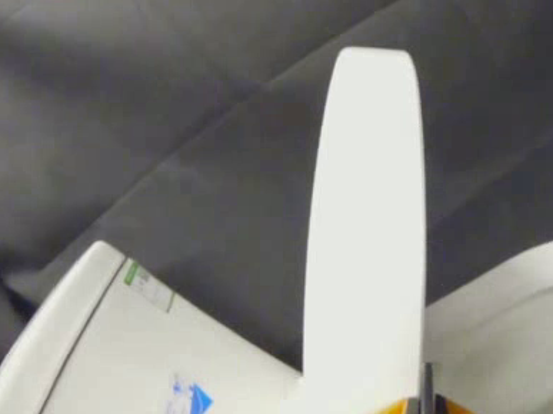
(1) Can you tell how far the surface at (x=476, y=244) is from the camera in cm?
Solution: 72.9
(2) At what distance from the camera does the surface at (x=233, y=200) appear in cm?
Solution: 68.5
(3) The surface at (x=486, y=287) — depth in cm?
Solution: 39.7
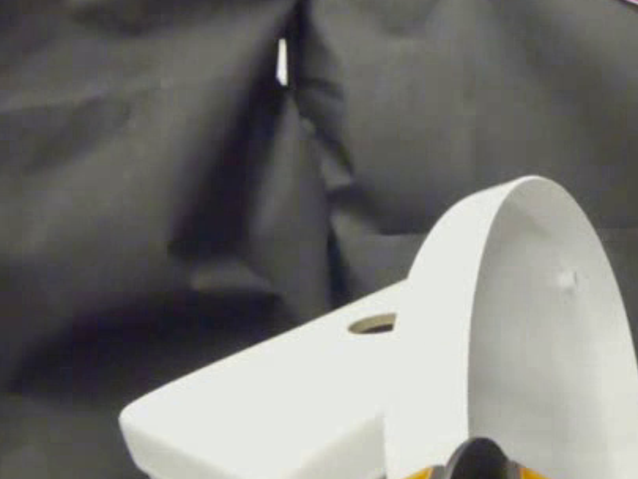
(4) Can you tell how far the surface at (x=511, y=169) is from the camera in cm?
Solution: 58.8
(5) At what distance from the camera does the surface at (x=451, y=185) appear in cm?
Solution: 62.2
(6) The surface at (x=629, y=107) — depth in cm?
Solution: 50.7
